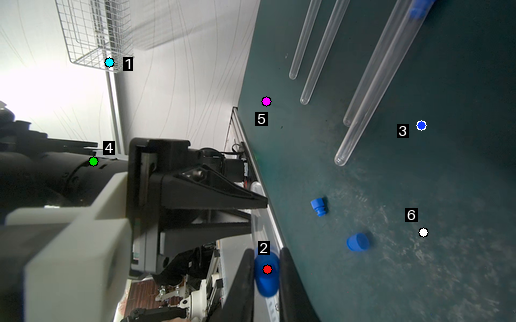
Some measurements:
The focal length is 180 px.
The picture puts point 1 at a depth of 500 mm.
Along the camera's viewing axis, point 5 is 437 mm out.
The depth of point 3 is 149 mm.
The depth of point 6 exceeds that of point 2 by 64 mm.
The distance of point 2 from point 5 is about 397 mm.
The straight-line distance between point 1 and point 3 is 696 mm.
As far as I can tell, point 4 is 151 mm from the camera.
